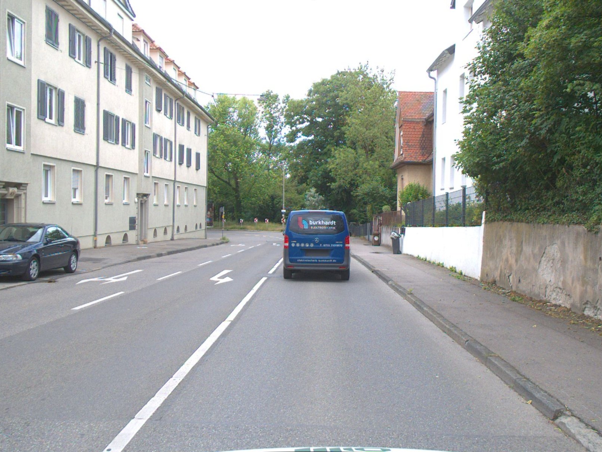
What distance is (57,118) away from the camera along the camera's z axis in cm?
2461

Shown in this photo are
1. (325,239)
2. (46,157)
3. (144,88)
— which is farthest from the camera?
(144,88)

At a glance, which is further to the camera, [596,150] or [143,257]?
[143,257]

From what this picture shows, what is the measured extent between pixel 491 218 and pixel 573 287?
5.10 m

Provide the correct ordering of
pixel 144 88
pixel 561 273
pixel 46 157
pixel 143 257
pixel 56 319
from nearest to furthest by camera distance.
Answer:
pixel 56 319 < pixel 561 273 < pixel 46 157 < pixel 143 257 < pixel 144 88

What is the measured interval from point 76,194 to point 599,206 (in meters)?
23.1

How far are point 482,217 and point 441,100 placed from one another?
12.5 meters

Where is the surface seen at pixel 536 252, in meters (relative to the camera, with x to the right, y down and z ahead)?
(4.85, 0.53, 12.44)

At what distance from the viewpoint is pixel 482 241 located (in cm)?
1635

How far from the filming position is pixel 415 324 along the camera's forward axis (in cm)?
970

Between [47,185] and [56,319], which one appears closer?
[56,319]

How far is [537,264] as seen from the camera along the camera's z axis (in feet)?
40.6

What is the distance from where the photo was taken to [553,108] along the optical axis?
11599 millimetres

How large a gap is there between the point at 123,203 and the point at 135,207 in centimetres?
231

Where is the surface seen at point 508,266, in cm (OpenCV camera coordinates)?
(485, 90, 1410)

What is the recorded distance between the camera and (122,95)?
32687 mm

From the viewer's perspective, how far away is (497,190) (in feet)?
53.7

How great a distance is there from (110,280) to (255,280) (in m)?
4.09

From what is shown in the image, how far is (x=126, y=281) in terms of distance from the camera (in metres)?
16.3

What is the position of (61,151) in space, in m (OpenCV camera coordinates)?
(-9.77, -2.89, 24.97)

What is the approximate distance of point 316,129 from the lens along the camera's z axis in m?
63.5

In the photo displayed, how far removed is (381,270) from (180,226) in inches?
1216

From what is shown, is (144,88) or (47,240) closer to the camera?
(47,240)
